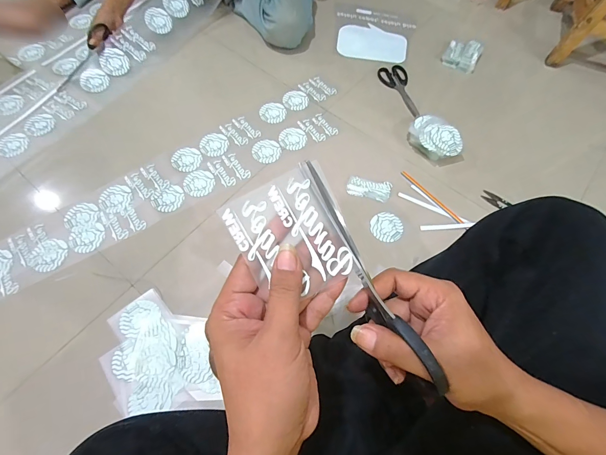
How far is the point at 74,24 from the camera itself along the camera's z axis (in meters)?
0.924

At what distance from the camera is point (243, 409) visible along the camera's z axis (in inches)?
7.79

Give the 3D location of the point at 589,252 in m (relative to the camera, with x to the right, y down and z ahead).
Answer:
(0.316, 0.027, 0.352)

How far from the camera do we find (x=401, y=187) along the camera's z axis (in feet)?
2.349

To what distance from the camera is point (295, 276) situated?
0.756 feet

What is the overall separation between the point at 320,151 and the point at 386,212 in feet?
0.691

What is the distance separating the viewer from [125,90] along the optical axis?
82.9 cm

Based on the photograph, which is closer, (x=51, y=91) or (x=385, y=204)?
(x=385, y=204)

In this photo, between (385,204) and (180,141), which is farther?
(180,141)

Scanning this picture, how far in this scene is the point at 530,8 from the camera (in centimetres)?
101.8

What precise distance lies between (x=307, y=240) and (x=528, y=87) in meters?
1.055

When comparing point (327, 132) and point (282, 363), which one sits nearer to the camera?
point (282, 363)

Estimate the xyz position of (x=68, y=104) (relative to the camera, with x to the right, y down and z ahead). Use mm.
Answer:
(-578, -304, 787)

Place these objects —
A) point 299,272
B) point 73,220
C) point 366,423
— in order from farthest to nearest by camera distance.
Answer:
point 73,220 > point 366,423 > point 299,272

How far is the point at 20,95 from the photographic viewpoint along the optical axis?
31.23 inches

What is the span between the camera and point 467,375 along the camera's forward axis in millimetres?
237

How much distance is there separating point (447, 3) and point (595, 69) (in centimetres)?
48.7

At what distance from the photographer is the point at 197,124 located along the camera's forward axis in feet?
2.860

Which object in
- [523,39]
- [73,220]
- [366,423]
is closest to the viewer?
[366,423]

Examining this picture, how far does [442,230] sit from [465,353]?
1.545ft

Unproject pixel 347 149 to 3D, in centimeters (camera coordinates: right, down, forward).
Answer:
(10.5, -18.4, 75.2)

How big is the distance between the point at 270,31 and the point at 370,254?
639 mm

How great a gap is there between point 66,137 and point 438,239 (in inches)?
34.45
